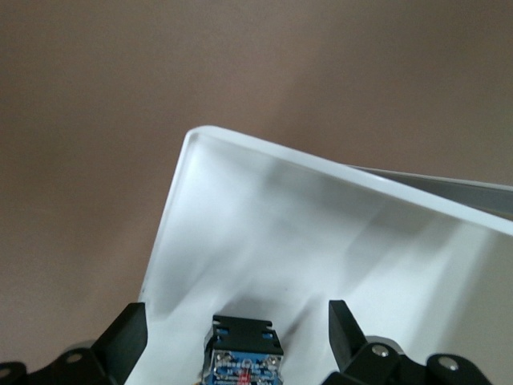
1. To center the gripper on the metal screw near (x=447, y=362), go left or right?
Right
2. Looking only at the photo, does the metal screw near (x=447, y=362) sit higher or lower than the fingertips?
Lower
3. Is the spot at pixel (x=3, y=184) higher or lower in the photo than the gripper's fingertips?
Higher
